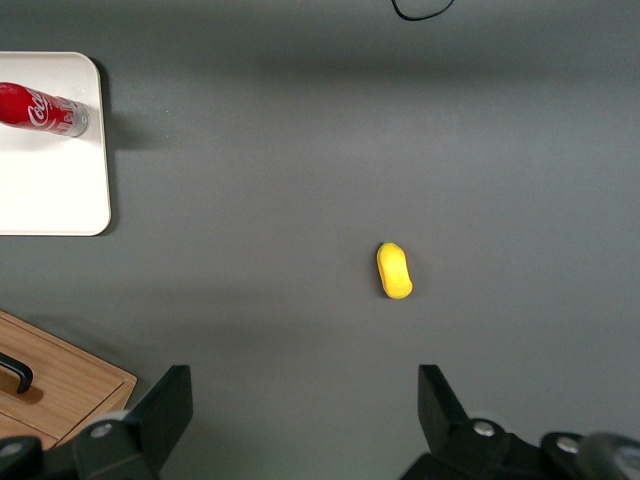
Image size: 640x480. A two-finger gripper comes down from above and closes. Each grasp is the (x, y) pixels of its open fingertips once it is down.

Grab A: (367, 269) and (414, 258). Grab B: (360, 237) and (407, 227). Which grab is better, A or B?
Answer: A

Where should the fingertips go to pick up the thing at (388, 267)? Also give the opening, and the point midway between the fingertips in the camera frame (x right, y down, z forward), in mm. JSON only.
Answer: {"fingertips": [[372, 274], [411, 264]], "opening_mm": 60, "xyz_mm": [101, 44, 584]}

